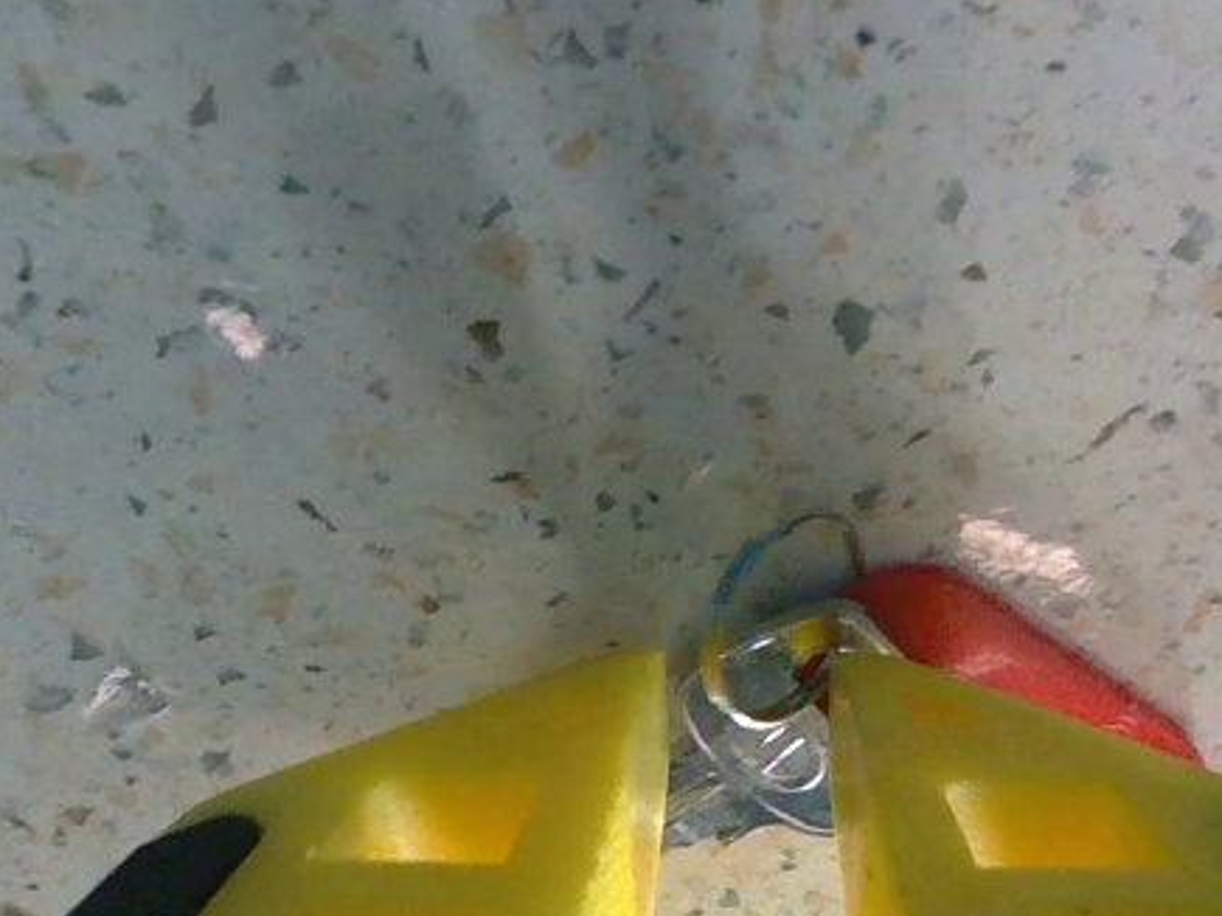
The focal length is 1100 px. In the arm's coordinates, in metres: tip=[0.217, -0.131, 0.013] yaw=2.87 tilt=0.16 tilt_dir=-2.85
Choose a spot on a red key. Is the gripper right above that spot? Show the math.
Red key: at (1015, 653)
Going straight down, the gripper lands at: (743, 681)
Offset right in the picture ≈ 0.024 m
Offset up in the picture ≈ 0.003 m
Picture right, in the arm's axes = (cos(yaw), sin(yaw)) = (cos(2.87), sin(2.87)) = (-0.963, 0.268)
Picture up, in the arm's axes = (-sin(yaw), cos(yaw)) = (-0.268, -0.963)
Move = offset right × picture right + offset up × picture up = 0.024 × (-0.963, 0.268) + 0.003 × (-0.268, -0.963) = (-0.024, 0.004) m
Goal = tip + move = (0.217, -0.131) + (-0.024, 0.004) = (0.193, -0.127) m
Length of the move = √((-0.024)² + 0.004²) = 0.024 m
Lined up (within 0.02 m)? 0.024 ≥ 0.02, so no
